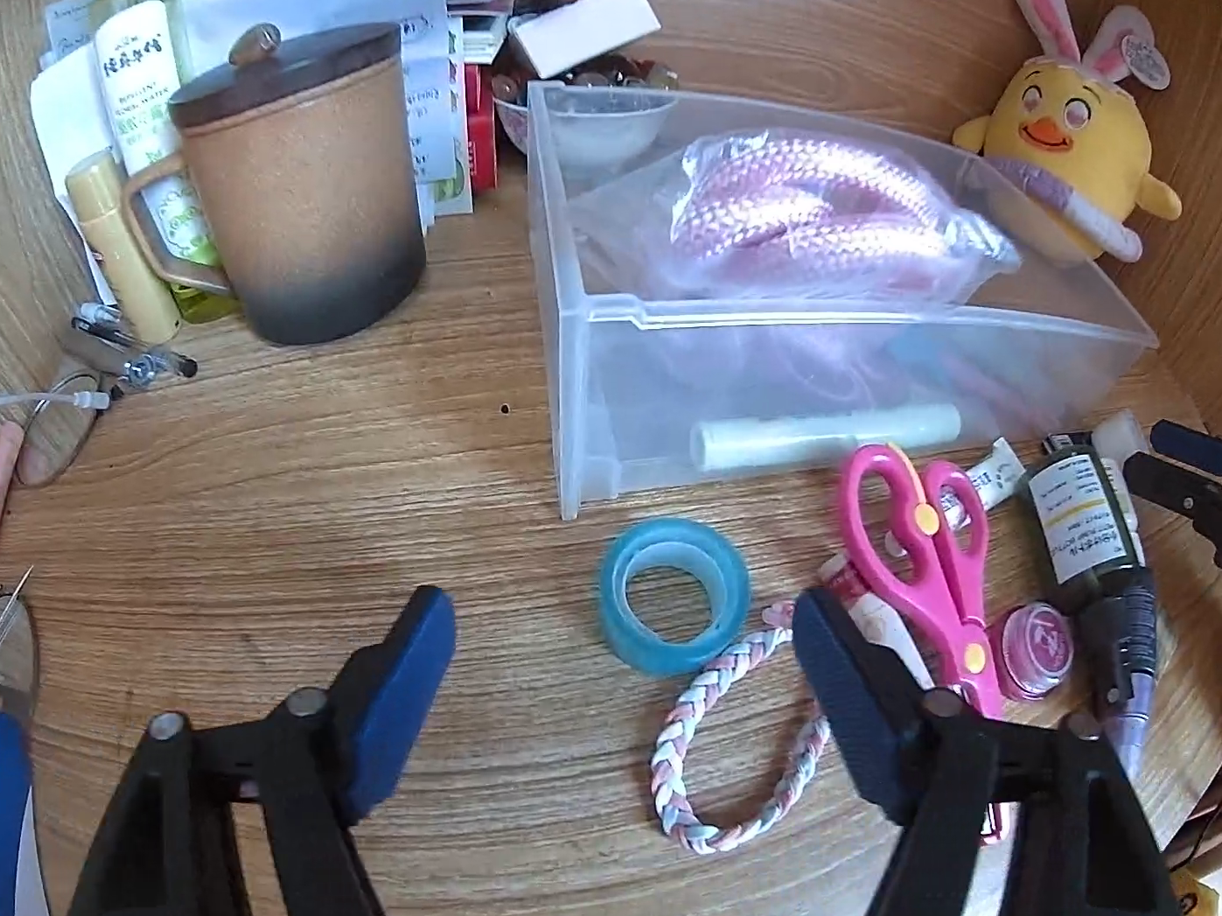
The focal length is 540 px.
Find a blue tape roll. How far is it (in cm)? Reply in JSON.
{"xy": [684, 545], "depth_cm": 14.1}
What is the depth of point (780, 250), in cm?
9.8
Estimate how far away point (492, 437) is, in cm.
17.4
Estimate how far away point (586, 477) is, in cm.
14.8
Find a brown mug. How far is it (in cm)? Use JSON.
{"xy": [296, 135], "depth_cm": 12.0}
